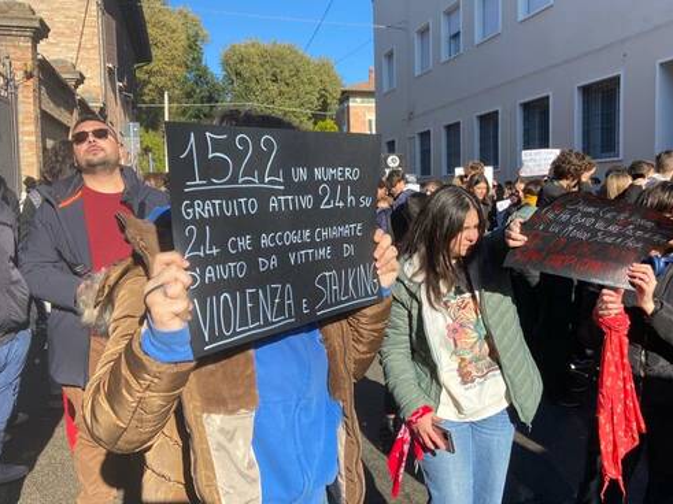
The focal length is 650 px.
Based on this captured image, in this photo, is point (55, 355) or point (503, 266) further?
point (55, 355)

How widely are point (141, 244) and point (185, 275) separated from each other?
0.24 meters

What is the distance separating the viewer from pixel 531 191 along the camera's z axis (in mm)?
7092

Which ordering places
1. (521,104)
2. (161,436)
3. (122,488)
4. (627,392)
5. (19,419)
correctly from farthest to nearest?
(521,104)
(19,419)
(122,488)
(627,392)
(161,436)

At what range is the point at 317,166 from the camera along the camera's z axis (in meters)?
1.91

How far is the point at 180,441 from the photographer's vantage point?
191cm

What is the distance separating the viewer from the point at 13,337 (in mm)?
3391

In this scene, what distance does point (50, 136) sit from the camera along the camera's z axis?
39.9 ft

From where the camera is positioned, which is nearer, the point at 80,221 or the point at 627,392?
the point at 627,392

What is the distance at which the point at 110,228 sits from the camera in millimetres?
3286

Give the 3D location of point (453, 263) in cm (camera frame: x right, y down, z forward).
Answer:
(47, 5, 262)

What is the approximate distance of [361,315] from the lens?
219 centimetres

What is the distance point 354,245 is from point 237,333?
56cm

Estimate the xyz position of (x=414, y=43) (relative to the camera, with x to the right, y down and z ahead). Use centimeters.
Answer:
(269, -719, 2227)

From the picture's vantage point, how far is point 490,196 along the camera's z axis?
923cm

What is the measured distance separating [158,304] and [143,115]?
45.0 metres

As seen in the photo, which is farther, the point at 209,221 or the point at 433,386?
the point at 433,386

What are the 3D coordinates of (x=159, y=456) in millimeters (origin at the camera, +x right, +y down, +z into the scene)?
(-504, 587, 1908)

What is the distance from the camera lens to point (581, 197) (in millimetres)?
2474

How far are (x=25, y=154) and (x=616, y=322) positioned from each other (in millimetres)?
9207

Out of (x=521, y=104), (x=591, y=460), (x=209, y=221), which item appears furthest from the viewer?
(x=521, y=104)

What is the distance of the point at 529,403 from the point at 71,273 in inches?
87.7

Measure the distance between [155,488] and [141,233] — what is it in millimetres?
758
